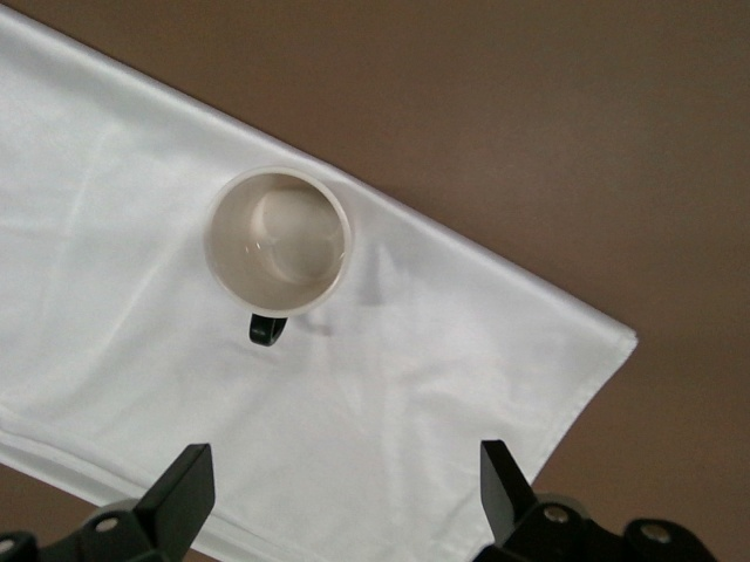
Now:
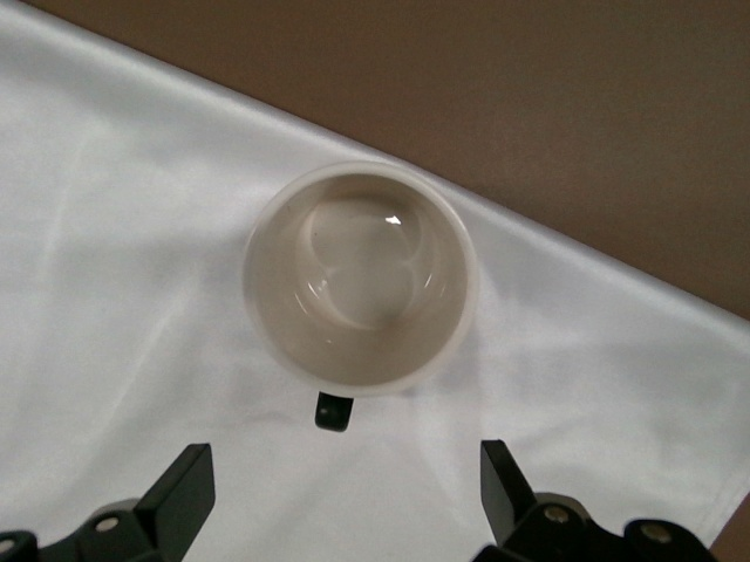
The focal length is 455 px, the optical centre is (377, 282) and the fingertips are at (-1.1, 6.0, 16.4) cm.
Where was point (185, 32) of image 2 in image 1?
[181, 63]
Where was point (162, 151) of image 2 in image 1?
[160, 146]
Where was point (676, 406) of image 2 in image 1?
[521, 355]
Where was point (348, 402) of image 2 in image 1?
[273, 326]
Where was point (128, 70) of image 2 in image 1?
[139, 89]
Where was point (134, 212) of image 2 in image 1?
[137, 189]
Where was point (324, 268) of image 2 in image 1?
[270, 238]
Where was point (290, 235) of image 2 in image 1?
[246, 212]
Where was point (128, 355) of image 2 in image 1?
[126, 292]
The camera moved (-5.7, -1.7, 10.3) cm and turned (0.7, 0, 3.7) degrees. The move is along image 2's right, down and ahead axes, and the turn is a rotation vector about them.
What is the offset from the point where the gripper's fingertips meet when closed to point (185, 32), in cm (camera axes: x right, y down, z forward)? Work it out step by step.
Same point in image 1: (181, 63)
Lens distortion: small
Without the rotation = (181, 63) rotated by (-0.7, 0, -3.7) degrees = (169, 83)
Shift in y = 83 - 32 = 51 px
Pixels from centre = 83 - 282 = -199 px
Depth = (focal length * move down - pixels from centre * move ahead) / shift = (455 * (-1.7) - (-199) * 10.3) / 51 = (-773.5 - (-2049.7)) / 51 = 1276.2 / 51 = 25.0 cm
Right of the camera: about -10.7 cm
Down from the camera: about -13.9 cm
Offset = (right, down, depth) - fingertips = (-10.7, -13.9, 25.0) - (-1.1, 6.0, 16.4) = (-9.6, -19.9, 8.6) cm
Between the fingers? no
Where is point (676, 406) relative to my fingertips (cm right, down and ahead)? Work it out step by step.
Same point in image 1: (521, 355)
Lens distortion: small
Without the rotation = (521, 355) rotated by (-0.7, 0, -3.7) degrees = (526, 351)
Shift in x = 526 - 676 = -150 px
Pixels from centre = 526 - 377 = 149 px
Depth = (focal length * move right - pixels from centre * move ahead) / shift = (455 * (-5.7) - 149 * 10.3) / (-150) = (-2593.5 - 1534.7) / (-150) = -4128.2 / (-150) = 27.5 cm
Right of the camera: about 18.3 cm
Down from the camera: about 7.6 cm
Offset = (right, down, depth) - fingertips = (18.3, 7.6, 27.5) - (-1.1, 6.0, 16.4) = (19.4, 1.6, 11.1) cm
Between the fingers? no
